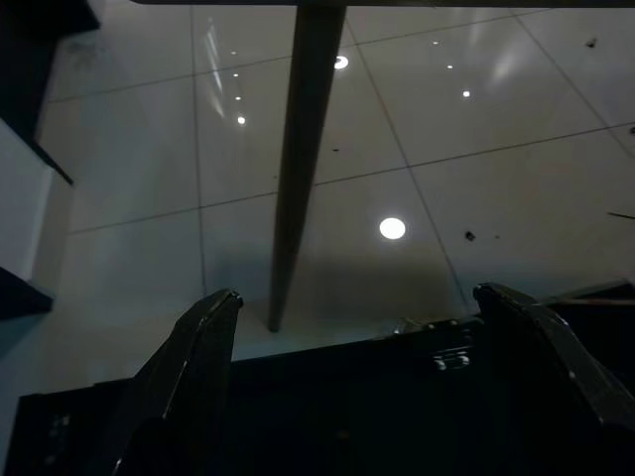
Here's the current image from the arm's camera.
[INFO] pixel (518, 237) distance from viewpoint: 0.962 meters
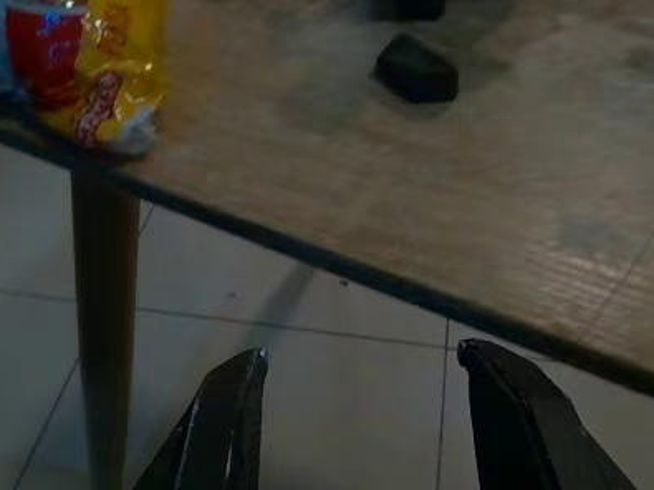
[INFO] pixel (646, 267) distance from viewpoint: 0.188 meters
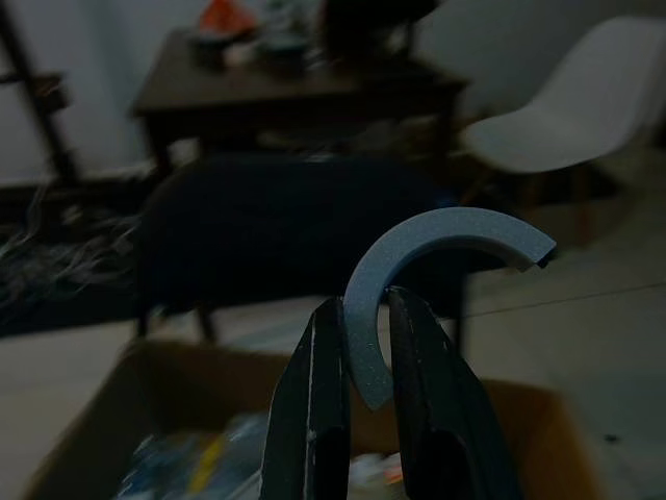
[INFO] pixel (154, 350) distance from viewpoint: 0.501 meters
